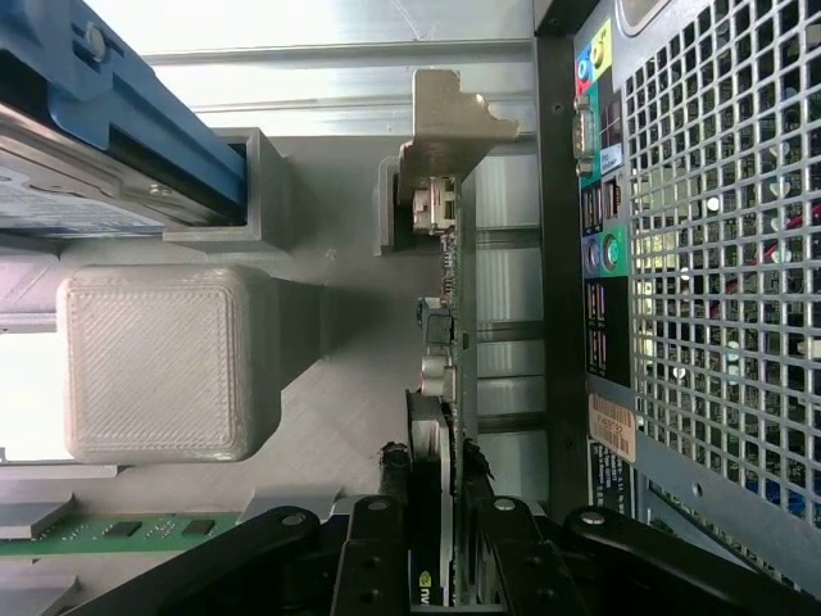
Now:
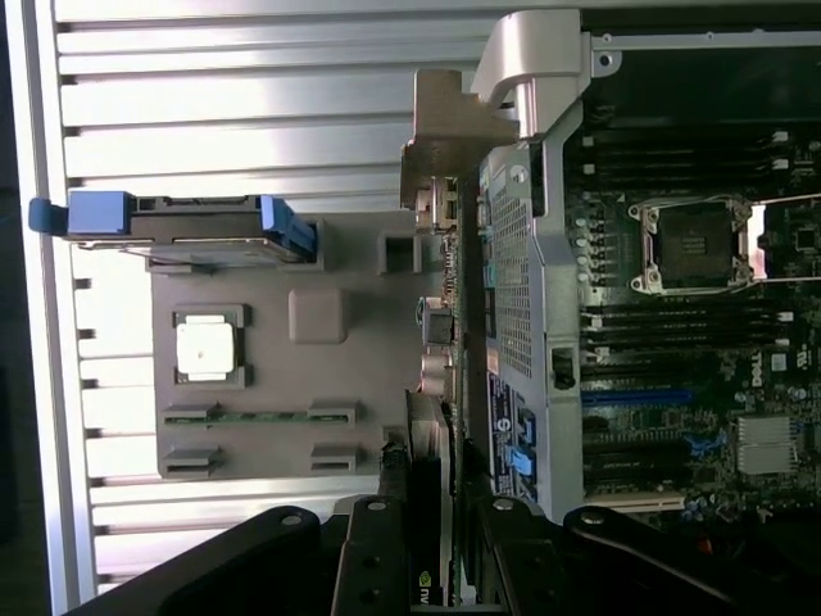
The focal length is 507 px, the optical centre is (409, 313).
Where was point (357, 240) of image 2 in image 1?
[337, 189]
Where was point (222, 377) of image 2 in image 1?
[71, 455]
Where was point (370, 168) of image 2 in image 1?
[360, 55]
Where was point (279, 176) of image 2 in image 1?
[189, 70]
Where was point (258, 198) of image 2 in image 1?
out of view
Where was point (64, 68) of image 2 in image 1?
out of view
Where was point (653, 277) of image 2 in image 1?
out of view
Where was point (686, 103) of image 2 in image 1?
out of view
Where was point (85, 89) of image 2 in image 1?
out of view
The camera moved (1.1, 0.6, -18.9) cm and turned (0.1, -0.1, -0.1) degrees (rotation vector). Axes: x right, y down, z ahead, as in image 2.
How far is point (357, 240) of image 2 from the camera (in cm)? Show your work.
In image 1: (337, 189)
Lens distortion: small
With the camera's turn undone = (337, 189) rotated by (-0.1, 0.1, 0.1) degrees = (338, 190)
Disparity in y = 190 − 240 = -50 px
Pixels from centre = 190 − 313 = -123 px
Depth = (focal length × move down − pixels from centre × move ahead) / disparity = (507 × 0.6 − (-123) × (-18.9)) / (-50) = (304.2 − 2324.7) / (-50) = -2020.5 / (-50) = 40.4 cm
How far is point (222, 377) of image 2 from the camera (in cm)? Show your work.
In image 1: (71, 455)
Lens distortion: small
With the camera's turn undone = (71, 455) rotated by (-0.1, 0.1, 0.1) degrees = (72, 455)
Disparity in x = 72 − 222 = -150 px
Pixels from centre = 72 − 409 = -337 px
Depth = (focal length × move right − pixels from centre × move ahead) / disparity = (507 × 1.1 − (-337) × (-18.9)) / (-150) = (557.7 − 6369.3) / (-150) = -5811.6 / (-150) = 38.7 cm
